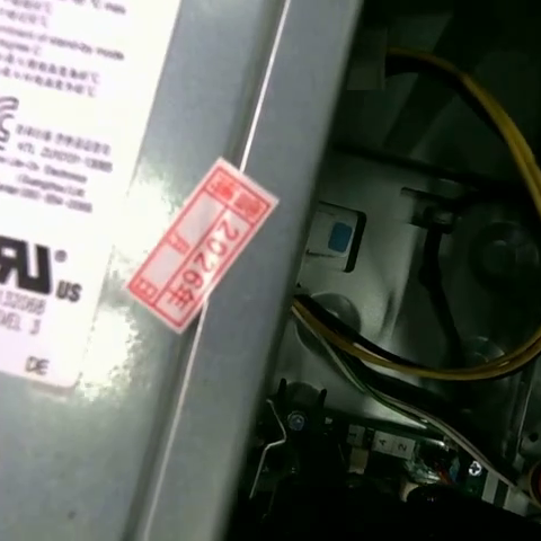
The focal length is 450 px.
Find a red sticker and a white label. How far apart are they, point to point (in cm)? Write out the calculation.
Red sticker: pixel (203, 247), depth ~ 4.0 cm
White label: pixel (45, 225), depth ~ 4.1 cm
Difference in the image plane ~ 1.5 cm
Depth difference = 4.1 - 4.0 = 0.1 cm
Total distance = sqrt(difference in the image plane**2 + depth difference**2) = sqrt(1.5**2 + 0.1**2) = 1.5 cm
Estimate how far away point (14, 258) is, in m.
0.04
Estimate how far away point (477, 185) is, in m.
0.19
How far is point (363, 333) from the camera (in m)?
0.19
